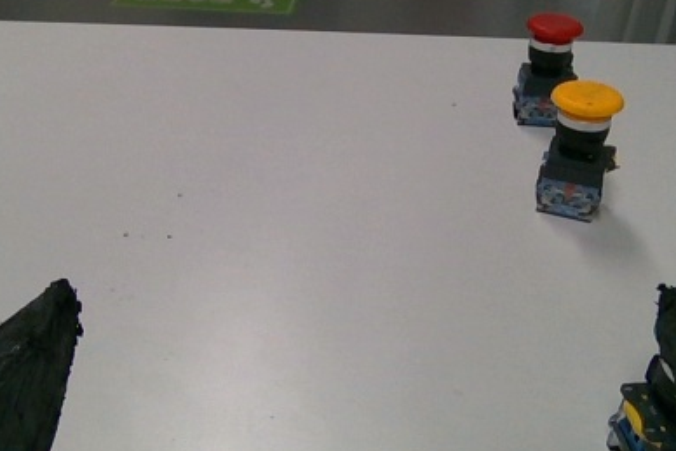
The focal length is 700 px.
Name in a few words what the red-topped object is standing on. a white table surface
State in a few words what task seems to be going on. picking up or sorting push-button switches
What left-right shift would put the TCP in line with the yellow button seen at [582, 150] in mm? right: 146
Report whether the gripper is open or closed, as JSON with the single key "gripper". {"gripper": "open"}
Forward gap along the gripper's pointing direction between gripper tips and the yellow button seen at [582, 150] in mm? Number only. 252
